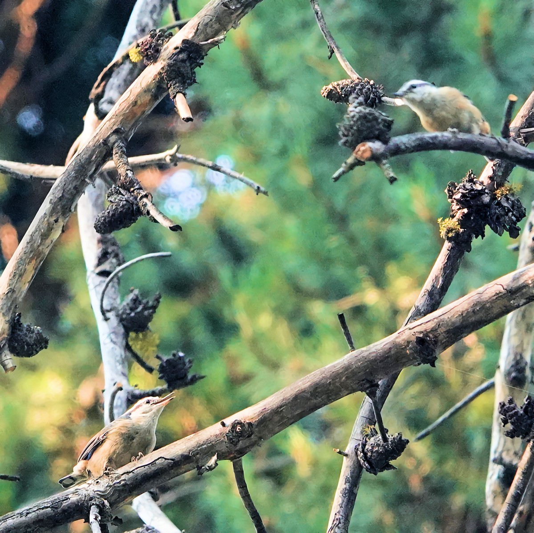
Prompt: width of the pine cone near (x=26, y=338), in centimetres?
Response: 2.8 cm.

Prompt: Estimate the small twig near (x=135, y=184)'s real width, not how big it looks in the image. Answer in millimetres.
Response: 9 mm.

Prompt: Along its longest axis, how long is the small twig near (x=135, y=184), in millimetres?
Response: 75 mm.

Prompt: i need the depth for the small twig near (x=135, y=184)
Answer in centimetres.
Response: 63.3 cm.

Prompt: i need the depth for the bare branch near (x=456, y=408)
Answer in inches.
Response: 31.7 in.

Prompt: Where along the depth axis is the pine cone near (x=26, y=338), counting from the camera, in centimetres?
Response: 68.9 cm.

